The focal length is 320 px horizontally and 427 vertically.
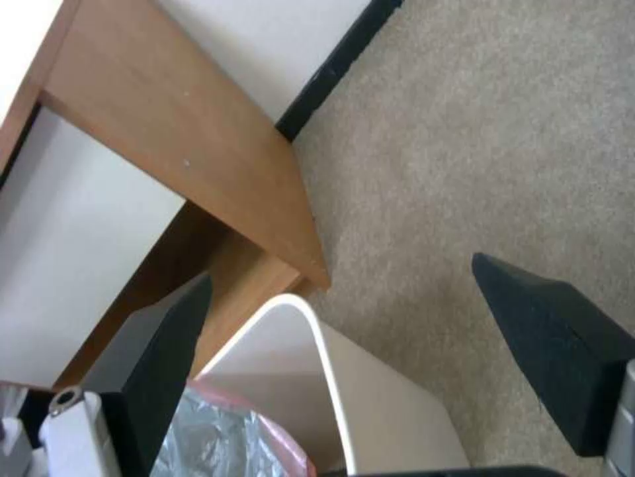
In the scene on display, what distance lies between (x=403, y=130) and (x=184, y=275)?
0.542m

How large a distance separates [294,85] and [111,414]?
686 mm

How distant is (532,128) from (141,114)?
49.2cm

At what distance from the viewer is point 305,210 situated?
631 mm

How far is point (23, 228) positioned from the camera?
1.111 ft

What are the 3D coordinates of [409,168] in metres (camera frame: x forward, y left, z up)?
(0.535, -0.150, 0.086)

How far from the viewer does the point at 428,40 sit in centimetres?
58.8

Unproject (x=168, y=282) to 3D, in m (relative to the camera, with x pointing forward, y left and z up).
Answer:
(0.769, 0.362, -0.081)

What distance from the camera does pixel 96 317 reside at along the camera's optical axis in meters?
0.441

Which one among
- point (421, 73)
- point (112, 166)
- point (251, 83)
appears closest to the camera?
point (112, 166)

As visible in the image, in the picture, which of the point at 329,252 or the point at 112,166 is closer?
the point at 112,166

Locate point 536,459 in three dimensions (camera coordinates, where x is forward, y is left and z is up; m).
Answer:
(0.330, -0.226, -0.173)

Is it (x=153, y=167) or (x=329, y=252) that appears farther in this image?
(x=329, y=252)

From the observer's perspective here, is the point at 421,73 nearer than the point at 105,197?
No

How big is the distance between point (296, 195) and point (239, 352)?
401 mm

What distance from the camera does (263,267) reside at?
0.585m

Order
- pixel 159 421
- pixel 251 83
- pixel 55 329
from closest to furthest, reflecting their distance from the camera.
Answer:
pixel 159 421, pixel 55 329, pixel 251 83

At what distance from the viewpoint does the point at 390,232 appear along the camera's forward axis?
52.1 centimetres

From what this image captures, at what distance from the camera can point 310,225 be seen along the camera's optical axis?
61.2 cm

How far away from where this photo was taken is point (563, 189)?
384 millimetres

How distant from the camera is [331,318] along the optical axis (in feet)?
1.785

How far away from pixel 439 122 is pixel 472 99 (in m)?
0.054

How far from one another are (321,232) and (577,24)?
444mm
